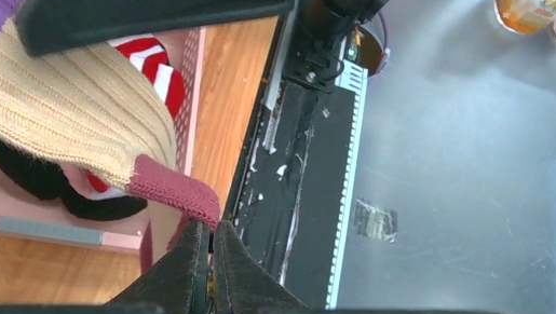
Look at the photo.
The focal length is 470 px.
Point (26, 92) lies at roughly 12.0cm from the camera.
Point (422, 113) lies at roughly 68.0cm from the camera.
Point (443, 93) lies at roughly 71.6cm from the camera.
Point (401, 185) lies at roughly 60.9cm from the camera.
Point (510, 139) lies at roughly 73.3cm from the camera.
